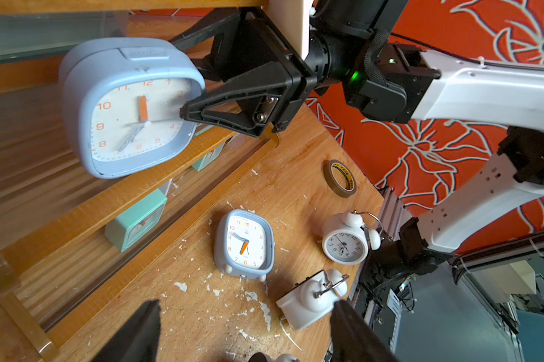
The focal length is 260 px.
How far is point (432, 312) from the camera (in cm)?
60.7
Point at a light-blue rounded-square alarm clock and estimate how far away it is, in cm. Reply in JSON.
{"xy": [128, 80], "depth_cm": 14.0}
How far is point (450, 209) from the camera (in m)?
0.447
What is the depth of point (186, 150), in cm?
25.5
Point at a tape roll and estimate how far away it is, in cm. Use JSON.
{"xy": [343, 186], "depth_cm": 67.0}
